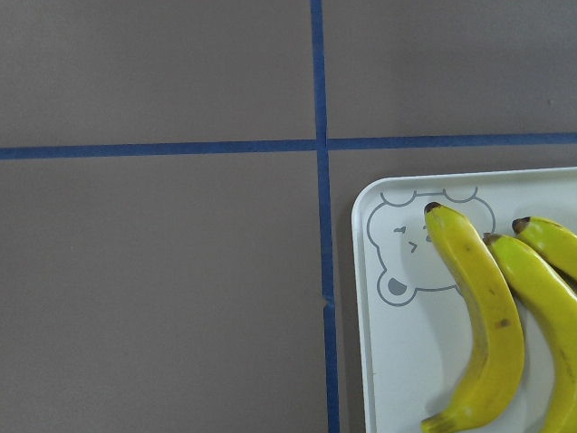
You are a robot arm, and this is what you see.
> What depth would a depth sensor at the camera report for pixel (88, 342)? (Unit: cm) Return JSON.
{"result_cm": 34.9}
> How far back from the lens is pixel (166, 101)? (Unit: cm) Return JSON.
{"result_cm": 35.7}
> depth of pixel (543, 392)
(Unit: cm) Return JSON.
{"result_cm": 36.7}
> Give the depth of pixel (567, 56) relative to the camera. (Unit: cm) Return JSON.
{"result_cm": 37.5}
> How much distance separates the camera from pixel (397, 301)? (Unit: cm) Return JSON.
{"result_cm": 36.1}
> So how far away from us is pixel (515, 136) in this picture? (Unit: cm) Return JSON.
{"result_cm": 37.2}
